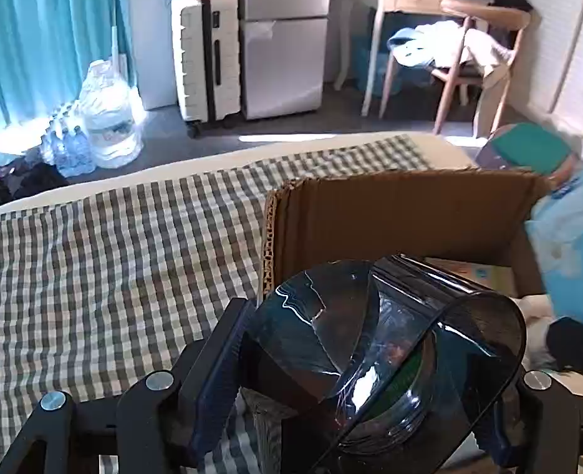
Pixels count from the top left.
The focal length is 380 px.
I'd like to know which is nearer the camera: pixel [249, 353] or pixel [85, 51]. Answer: pixel [249, 353]
How far is pixel [343, 85] from where the picture was taken? Answer: 211.2 cm
Say the depth of pixel [122, 378]. Answer: 33.3 cm
How far does the camera sit from pixel [244, 379]? Answer: 10.4 cm
